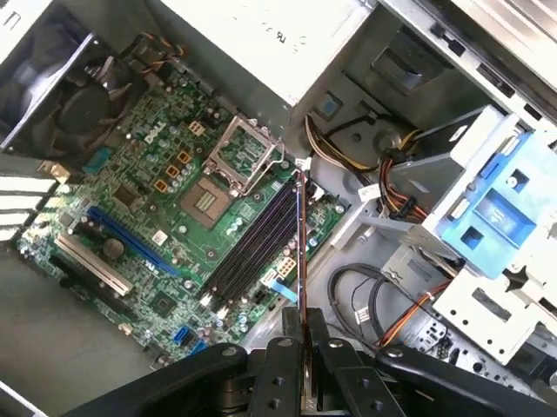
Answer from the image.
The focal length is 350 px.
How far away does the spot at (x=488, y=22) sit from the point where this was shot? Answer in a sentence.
The spot at (x=488, y=22) has a depth from the camera of 0.191 m.

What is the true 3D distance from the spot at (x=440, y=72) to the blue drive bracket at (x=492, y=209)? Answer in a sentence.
A string stretched from the spot at (x=440, y=72) to the blue drive bracket at (x=492, y=209) would measure 0.090 m.

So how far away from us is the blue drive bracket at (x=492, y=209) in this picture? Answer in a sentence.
From where the picture was taken, the blue drive bracket at (x=492, y=209) is about 0.207 m away.

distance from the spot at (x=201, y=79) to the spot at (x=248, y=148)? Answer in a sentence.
The segment joining the spot at (x=201, y=79) and the spot at (x=248, y=148) has a length of 0.085 m.

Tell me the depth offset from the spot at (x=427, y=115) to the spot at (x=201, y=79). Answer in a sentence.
In this image, the spot at (x=201, y=79) is behind the spot at (x=427, y=115) by roughly 0.047 m.

